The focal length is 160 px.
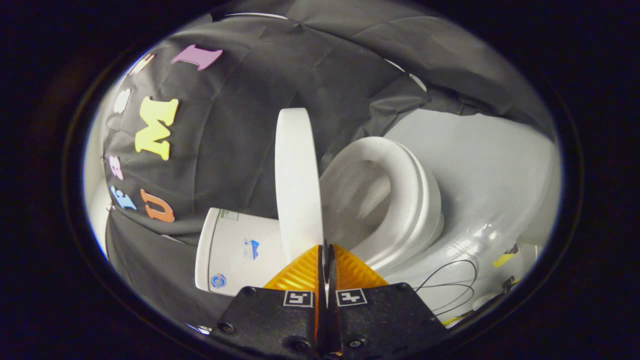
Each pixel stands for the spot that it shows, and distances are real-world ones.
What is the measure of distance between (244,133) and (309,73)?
1.731 ft

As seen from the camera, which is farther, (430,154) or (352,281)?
(430,154)

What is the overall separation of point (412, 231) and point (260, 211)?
1141mm

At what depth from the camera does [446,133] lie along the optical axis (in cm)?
58.3

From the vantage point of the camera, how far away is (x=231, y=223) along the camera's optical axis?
0.485 m

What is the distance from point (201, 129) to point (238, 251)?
2.398ft

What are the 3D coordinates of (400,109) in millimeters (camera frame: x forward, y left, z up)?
(811, -463, 513)

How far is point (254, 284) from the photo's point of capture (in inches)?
12.88

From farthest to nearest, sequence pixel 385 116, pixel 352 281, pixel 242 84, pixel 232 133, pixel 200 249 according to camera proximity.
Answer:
pixel 385 116
pixel 232 133
pixel 242 84
pixel 200 249
pixel 352 281

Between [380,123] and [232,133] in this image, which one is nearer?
[232,133]

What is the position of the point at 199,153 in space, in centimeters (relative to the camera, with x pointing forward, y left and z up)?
(69.7, 71.7, 19.0)

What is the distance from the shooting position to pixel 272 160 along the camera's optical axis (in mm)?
955

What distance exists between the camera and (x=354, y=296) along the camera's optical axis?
0.203ft

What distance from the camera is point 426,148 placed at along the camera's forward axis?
2.192ft

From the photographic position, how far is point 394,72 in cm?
62.9

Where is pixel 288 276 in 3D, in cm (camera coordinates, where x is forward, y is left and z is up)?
(8.8, 2.4, -7.2)

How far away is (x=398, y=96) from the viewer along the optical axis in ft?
2.493

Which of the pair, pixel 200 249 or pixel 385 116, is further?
pixel 385 116

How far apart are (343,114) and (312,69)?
0.380 meters

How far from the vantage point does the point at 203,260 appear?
29.8cm

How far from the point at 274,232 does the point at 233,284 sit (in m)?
0.275

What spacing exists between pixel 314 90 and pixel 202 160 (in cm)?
80.0

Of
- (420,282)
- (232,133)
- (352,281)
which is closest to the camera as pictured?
(352,281)
